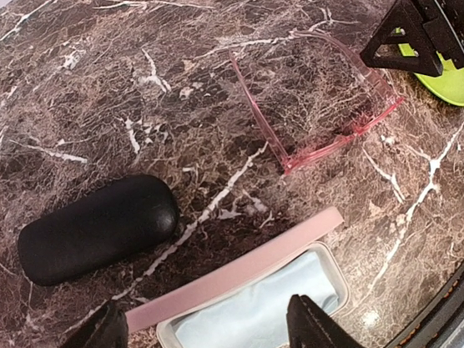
if the hand moves 17cm straight ahead, does it still fall short of the light blue cloth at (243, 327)
True or false?
Answer:
False
Q: in the gripper's own frame, how should the end effector translate to align with the light blue cloth (centimetres)? No need to be exact.
Answer:
Right: 3cm / down: 13cm
